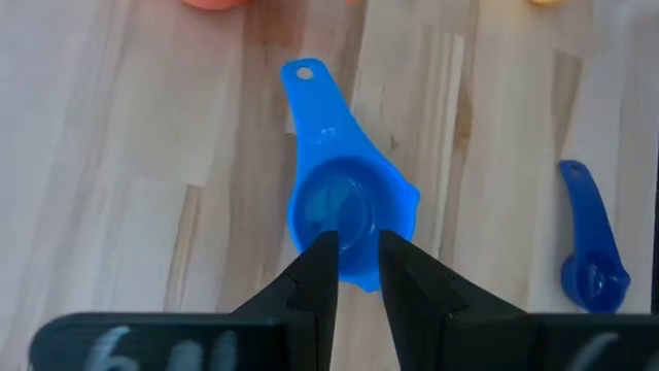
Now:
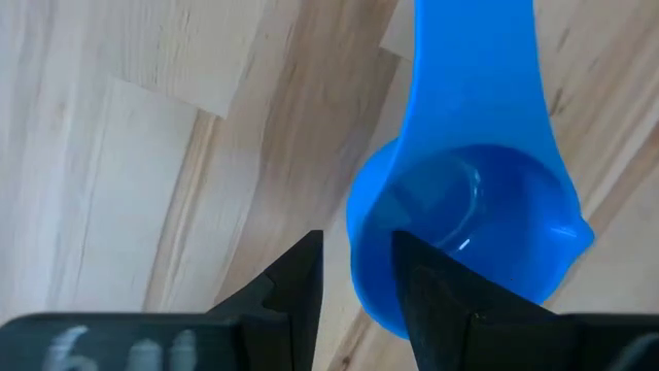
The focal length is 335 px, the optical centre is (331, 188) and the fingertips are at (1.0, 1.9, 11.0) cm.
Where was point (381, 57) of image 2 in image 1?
[287, 137]
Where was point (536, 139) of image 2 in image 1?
[365, 148]
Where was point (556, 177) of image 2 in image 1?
[385, 166]
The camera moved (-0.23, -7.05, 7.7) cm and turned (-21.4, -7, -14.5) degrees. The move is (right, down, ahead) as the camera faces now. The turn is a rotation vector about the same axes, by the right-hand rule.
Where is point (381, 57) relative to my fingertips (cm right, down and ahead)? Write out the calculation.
Match in image 1: (287, 137)
Lens distortion: small
Corrected for the turn = (287, 137) rotated by (21.4, 7, 14.5) degrees = (358, -10)
Disparity in y = -10 - 57 = -67 px
Pixels from centre = -10 - 188 = -198 px
Depth = (focal length · move down - pixels from centre · move ahead) / disparity = (335 · (-7.05) - (-198) · 7.7) / (-67) = (-2361.75 - (-1524.6)) / (-67) = -837.15 / (-67) = 12.5 cm
Right of the camera = (x - centre x) · depth / focal length = (381 - 331) · 12.5 / 335 = 1.9 cm
Down from the camera = (y - centre y) · depth / focal length = (57 - 188) · 12.5 / 335 = -4.9 cm
Offset = (right, down, depth) - fingertips = (1.9, -4.9, 12.5) - (1.0, 1.9, 11.0) = (0.9, -6.8, 1.5) cm
Between the fingers? no
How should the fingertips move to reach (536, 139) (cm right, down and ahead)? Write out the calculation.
Match in image 1: (365, 148)
Lens distortion: small
Corrected for the turn = (365, 148) rotated by (21.4, 7, 14.5) degrees = (442, 25)
Disparity in y = 25 - 139 = -114 px
Pixels from centre = 25 - 188 = -163 px
Depth = (focal length · move down - pixels from centre · move ahead) / disparity = (335 · (-7.05) - (-163) · 7.7) / (-114) = (-2361.75 - (-1255.1)) / (-114) = -1106.65 / (-114) = 9.7 cm
Right of the camera = (x - centre x) · depth / focal length = (536 - 331) · 9.7 / 335 = 5.9 cm
Down from the camera = (y - centre y) · depth / focal length = (139 - 188) · 9.7 / 335 = -1.4 cm
Offset = (right, down, depth) - fingertips = (5.9, -1.4, 9.7) - (1.0, 1.9, 11.0) = (4.9, -3.3, -1.3) cm
Between the fingers? no
